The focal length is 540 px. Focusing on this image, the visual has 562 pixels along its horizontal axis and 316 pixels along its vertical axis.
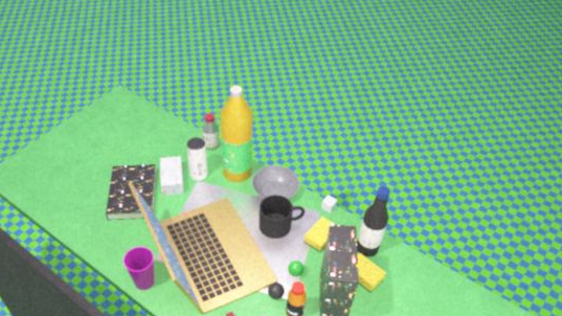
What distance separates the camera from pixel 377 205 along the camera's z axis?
1313mm

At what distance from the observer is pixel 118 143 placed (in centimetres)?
169.6

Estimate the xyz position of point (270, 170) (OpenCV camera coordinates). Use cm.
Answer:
(-3.2, 3.6, 160.6)

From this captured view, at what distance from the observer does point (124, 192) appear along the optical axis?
1.516 meters

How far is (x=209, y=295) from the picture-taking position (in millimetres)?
1306

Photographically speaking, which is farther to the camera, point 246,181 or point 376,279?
point 246,181

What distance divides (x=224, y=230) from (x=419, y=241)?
1.242 m

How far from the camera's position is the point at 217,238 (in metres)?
1.433

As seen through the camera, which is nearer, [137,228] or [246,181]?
[137,228]

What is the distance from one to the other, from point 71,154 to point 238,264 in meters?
0.677

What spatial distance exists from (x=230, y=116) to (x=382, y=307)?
62.3 centimetres

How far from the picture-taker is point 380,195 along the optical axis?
1.287 metres

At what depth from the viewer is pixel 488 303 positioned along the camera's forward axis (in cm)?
135.3

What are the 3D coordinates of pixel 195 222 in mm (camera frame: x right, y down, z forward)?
(-238, 178, 1468)

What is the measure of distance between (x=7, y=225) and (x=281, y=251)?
1552 millimetres

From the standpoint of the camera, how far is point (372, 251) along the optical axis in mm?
1417
